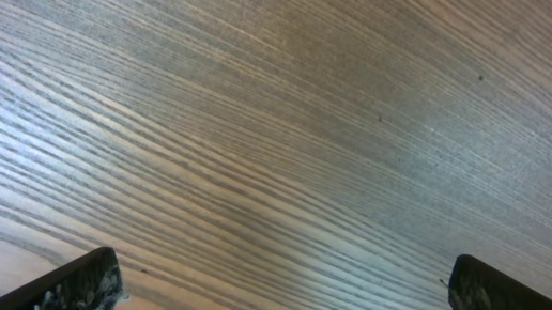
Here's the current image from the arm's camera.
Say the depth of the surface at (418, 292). 10.6 inches
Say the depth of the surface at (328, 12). 7.0 inches
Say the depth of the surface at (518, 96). 8.2 inches
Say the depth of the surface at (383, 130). 8.2 inches
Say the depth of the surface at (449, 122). 8.3 inches
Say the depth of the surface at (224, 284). 9.7 inches
